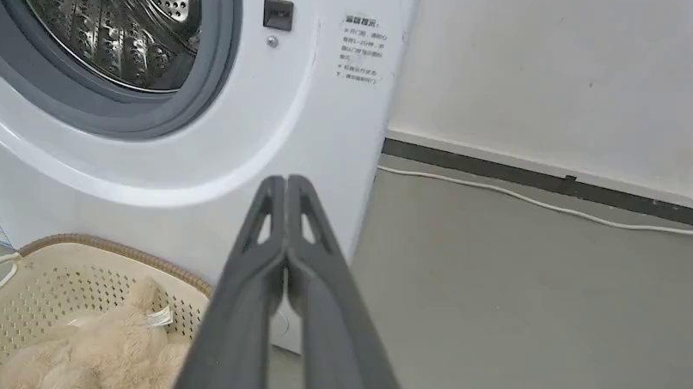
(1) Is the spot at (306, 8) in front of the cream-beige plush laundry at (88, 382), as seen from the camera? Return JSON.
Solution: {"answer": true}
(2) Quick one: depth of the washing machine at (347, 141), in cm? Round it. Return JSON.
Solution: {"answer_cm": 34}
(3) Could you estimate how far the spot at (604, 223) is from the camera, in cm? Round it. Return JSON.
Solution: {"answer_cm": 92}
(4) I'm wondering how far the washing machine at (347, 141) is from the cream-beige plush laundry at (88, 382). I need it in cm. Round it. Return JSON.
Solution: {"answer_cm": 37}
(5) Is the spot at (582, 112) or is the spot at (479, 361) the farther one from the camera? Return JSON.
Solution: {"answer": "spot at (582, 112)"}
(6) Tell me how far it is between the spot at (618, 316) and the spot at (582, 112). I need it in cm. Round it. Return JSON.
Solution: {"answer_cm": 36}
(7) At what distance from the camera does the spot at (589, 292) appear, in cm? Round it. Return JSON.
Solution: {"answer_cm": 80}
(8) what depth is the spot at (603, 17) at
I need it in cm. Round it. Return JSON.
Solution: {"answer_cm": 74}
